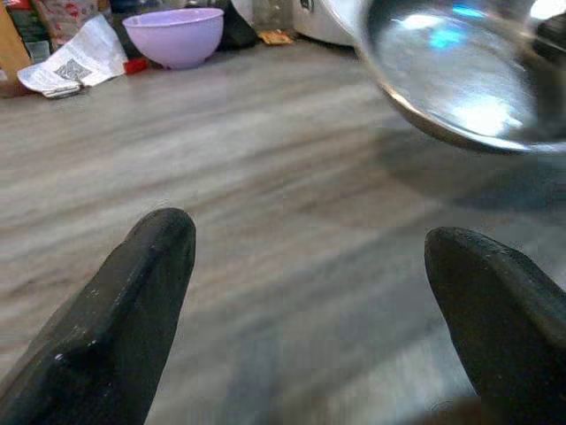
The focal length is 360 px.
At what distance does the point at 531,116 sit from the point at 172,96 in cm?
34.3

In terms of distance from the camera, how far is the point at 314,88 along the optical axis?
39.1 centimetres

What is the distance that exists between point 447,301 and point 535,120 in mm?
166

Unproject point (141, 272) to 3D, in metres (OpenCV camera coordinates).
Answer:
(-0.027, 0.012, 0.068)

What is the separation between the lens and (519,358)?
0.064 metres

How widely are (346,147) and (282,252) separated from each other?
0.123 m

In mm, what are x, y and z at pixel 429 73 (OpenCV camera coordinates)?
(88, -84, 218)

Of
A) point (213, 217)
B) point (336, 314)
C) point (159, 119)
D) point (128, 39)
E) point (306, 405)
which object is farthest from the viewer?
point (128, 39)

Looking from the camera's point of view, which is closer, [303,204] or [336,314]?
[336,314]

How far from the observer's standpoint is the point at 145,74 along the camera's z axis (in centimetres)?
48.6

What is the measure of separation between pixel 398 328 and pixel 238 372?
0.065m

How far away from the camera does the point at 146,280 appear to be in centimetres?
6.8

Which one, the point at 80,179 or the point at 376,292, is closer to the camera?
the point at 376,292

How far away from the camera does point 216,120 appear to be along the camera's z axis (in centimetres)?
33.6

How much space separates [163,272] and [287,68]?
0.435m

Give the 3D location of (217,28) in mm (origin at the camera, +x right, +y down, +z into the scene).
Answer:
(-94, -251, 489)

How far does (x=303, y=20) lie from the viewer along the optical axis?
0.538 metres

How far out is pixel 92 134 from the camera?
0.333 meters

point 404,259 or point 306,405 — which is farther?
point 404,259

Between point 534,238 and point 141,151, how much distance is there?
27.5cm

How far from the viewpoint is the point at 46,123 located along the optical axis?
14.32 inches

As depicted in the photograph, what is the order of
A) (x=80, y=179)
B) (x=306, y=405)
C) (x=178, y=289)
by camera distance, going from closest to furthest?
(x=178, y=289)
(x=306, y=405)
(x=80, y=179)

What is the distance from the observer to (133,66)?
494mm
